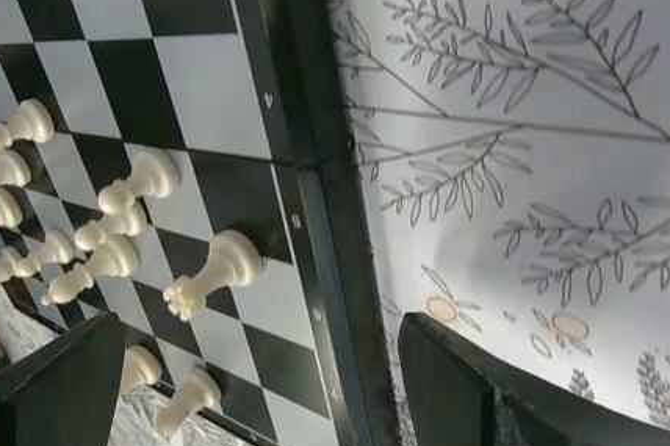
I'm aiming for the board at [149, 14]: left or right from here? Tell me briefly. -> Going by the photo, left.
I'm aiming for the cream-white rook at [2, 212]: left or right from here? Tell me briefly. -> Going by the photo, left.
I'm aiming for the white pawn at [155, 179]: left or right from here? Tell me briefly. -> Going by the photo, left.
Robot self-check: advance 6 cm in gripper direction; still short of the cream-white rook at [2, 212]? (Y/N) -> Y.
